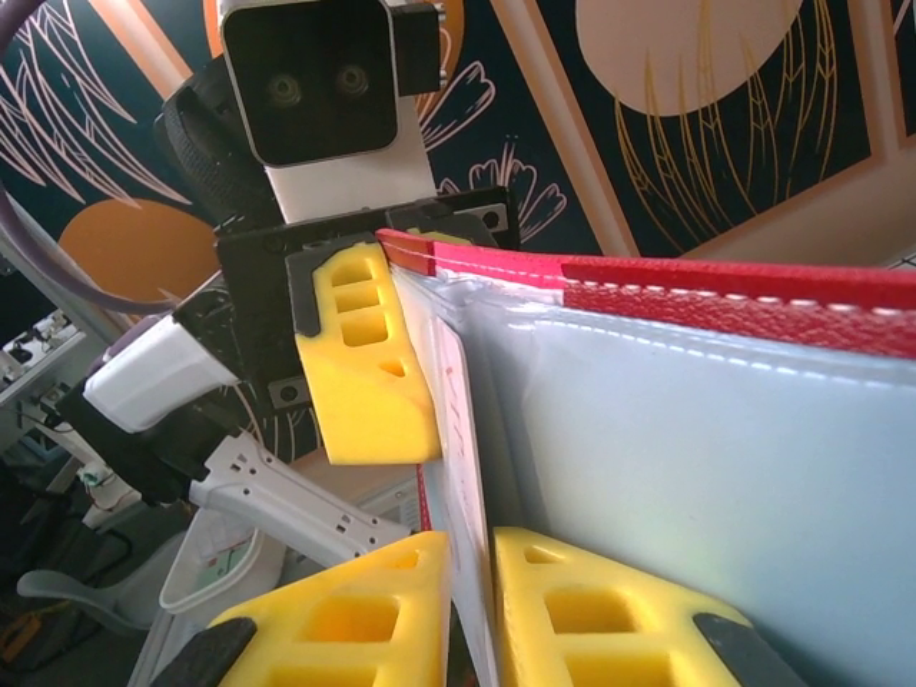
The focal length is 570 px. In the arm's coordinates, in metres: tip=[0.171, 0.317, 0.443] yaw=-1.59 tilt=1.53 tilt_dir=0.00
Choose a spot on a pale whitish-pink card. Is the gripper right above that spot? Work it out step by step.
Pale whitish-pink card: pixel (458, 415)
Going straight down, the gripper lands at: (470, 558)
Offset right in the picture ~ 0.009 m (as if seen from straight overhead; perspective puts the point's pixel left of the landing spot)
Offset up in the picture ~ 0.010 m
Picture right, in the arm's axes = (cos(yaw), sin(yaw)) = (cos(-1.59), sin(-1.59)) = (-0.019, -1.000)
Picture up, in the arm's axes = (-sin(yaw), cos(yaw)) = (1.000, -0.019)
Move = offset right * picture right + offset up * picture up = 0.009 * (-0.019, -1.000) + 0.010 * (1.000, -0.019) = (0.010, -0.009) m
Goal = tip + move = (0.171, 0.317) + (0.010, -0.009) = (0.181, 0.308) m
Distance to move = sqrt(0.010**2 + (-0.009)**2) = 0.013 m
Lined up (within 0.02 m)? 0.013 < 0.02, so yes
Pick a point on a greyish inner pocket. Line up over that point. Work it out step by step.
Greyish inner pocket: pixel (687, 458)
Going straight down, the gripper lands at: (470, 558)
Offset right in the picture ~ 0.037 m
Offset up in the picture ~ -0.015 m (as if seen from straight overhead; perspective puts the point's pixel above the landing spot)
Picture right, in the arm's axes = (cos(yaw), sin(yaw)) = (cos(-1.59), sin(-1.59)) = (-0.019, -1.000)
Picture up, in the arm's axes = (-sin(yaw), cos(yaw)) = (1.000, -0.019)
Move = offset right * picture right + offset up * picture up = 0.037 * (-0.019, -1.000) + (-0.015) * (1.000, -0.019) = (-0.016, -0.037) m
Goal = tip + move = (0.171, 0.317) + (-0.016, -0.037) = (0.155, 0.280) m
Distance to move = sqrt((-0.016)**2 + (-0.037)**2) = 0.040 m
Lined up to begin with (within 0.02 m)? 0.040 >= 0.02, so no
